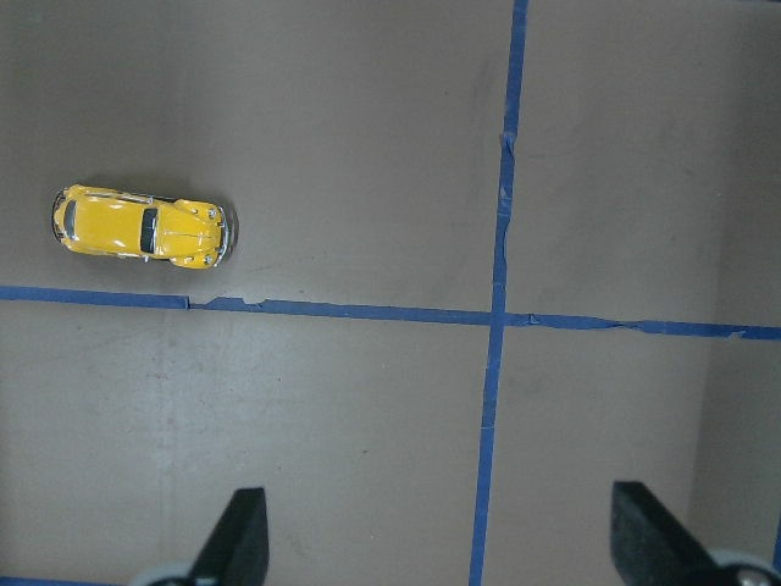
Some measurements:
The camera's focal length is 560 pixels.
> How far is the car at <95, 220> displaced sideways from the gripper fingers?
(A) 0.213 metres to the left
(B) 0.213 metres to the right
(A)
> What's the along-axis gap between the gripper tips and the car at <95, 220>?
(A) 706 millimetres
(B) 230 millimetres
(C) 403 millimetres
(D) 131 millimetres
(B)
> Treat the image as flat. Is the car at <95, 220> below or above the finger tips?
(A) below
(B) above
(B)
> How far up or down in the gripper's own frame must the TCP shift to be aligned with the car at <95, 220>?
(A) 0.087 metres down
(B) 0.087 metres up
(B)
